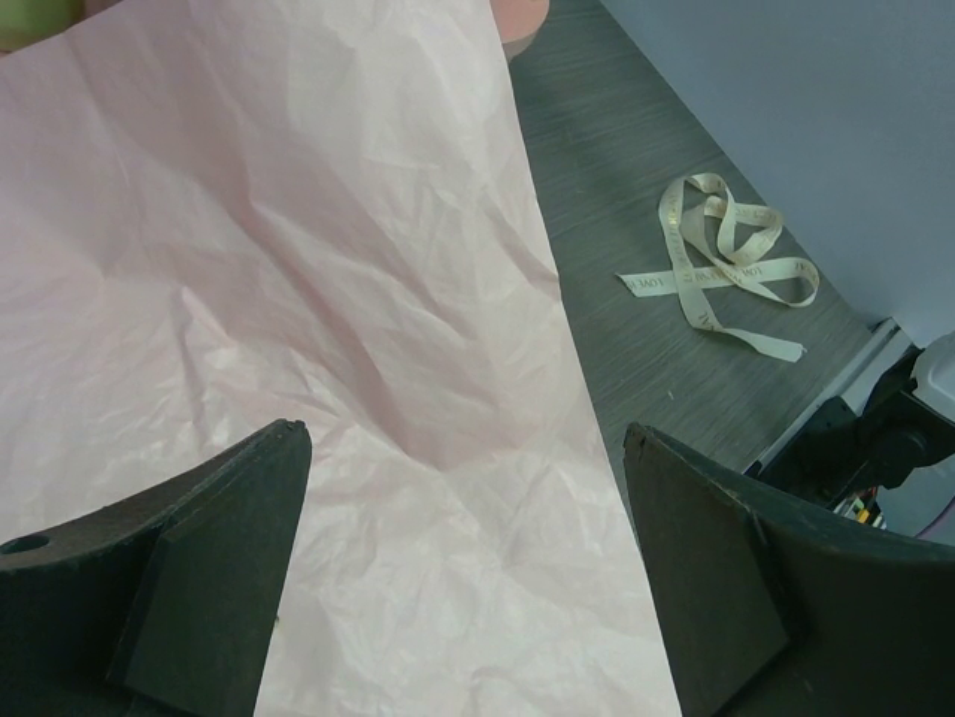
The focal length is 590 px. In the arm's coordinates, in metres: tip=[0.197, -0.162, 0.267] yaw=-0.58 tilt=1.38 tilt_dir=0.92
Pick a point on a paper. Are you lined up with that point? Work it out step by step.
Paper: pixel (270, 212)
Going straight down, the gripper lands at: (314, 573)
Gap right in the picture ≈ -0.063 m
Gap up in the picture ≈ 0.191 m
Picture right, in the arm's axes = (cos(yaw), sin(yaw)) = (cos(-0.58), sin(-0.58)) = (0.836, -0.548)
Picture up, in the arm's axes = (-sin(yaw), cos(yaw)) = (0.548, 0.836)
Move = gap right × picture right + gap up × picture up = -0.063 × (0.836, -0.548) + 0.191 × (0.548, 0.836) = (0.052, 0.194) m
New position = tip + move = (0.197, -0.162) + (0.052, 0.194) = (0.249, 0.032) m
Distance to move = √(0.052² + 0.194²) = 0.201 m
Lined up (within 0.02 m)? 0.201 ≥ 0.02, so no
